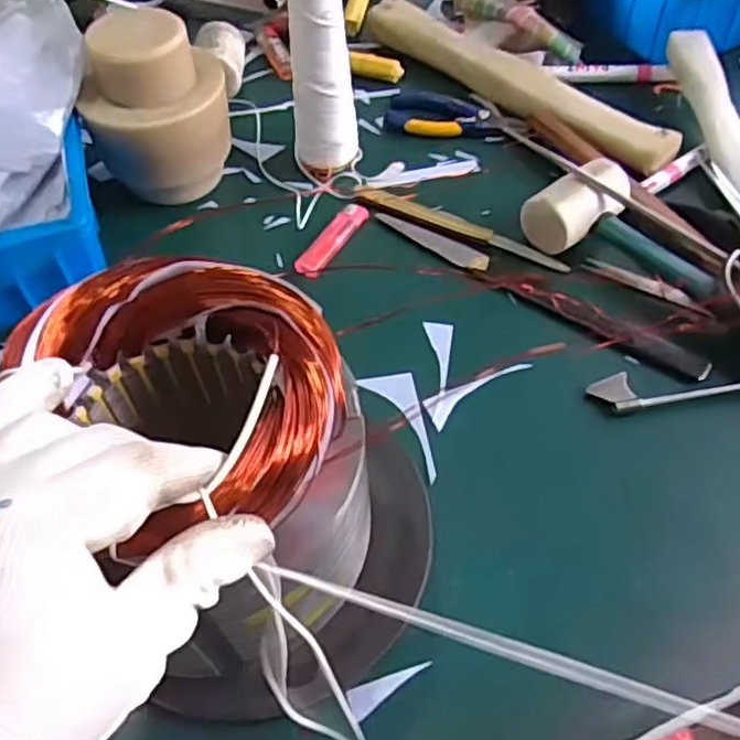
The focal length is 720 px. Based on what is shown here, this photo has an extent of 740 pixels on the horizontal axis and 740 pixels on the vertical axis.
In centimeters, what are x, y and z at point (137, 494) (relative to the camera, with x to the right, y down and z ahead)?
(-7.1, 3.8, 21.9)

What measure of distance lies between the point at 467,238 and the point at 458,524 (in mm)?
244

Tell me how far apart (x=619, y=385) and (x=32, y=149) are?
0.433 m

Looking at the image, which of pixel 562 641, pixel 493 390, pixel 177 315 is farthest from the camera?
pixel 493 390

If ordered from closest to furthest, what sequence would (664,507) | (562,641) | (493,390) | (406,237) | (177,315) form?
(177,315), (562,641), (664,507), (493,390), (406,237)

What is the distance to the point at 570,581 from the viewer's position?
1.314 ft

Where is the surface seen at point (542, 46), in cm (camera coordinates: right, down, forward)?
(16.7, -31.3, 69.7)

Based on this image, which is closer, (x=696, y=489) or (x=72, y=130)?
(x=696, y=489)

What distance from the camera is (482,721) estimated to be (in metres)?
0.352

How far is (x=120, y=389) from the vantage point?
1.055ft

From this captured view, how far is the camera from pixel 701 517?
42.5 centimetres

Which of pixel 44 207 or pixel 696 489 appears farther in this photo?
pixel 44 207

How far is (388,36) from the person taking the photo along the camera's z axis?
741 mm

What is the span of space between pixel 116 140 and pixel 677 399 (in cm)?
45.2

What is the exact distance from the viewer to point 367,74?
2.312 ft

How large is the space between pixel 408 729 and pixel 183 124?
449mm

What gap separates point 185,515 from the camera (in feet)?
0.813

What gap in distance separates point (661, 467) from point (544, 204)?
8.16 inches

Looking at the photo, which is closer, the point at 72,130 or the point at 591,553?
the point at 591,553

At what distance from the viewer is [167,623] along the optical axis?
0.220 metres

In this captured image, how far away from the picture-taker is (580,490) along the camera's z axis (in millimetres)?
430

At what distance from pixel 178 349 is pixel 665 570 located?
29.5 centimetres

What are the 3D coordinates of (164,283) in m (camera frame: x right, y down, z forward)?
(-0.086, -0.036, 0.302)
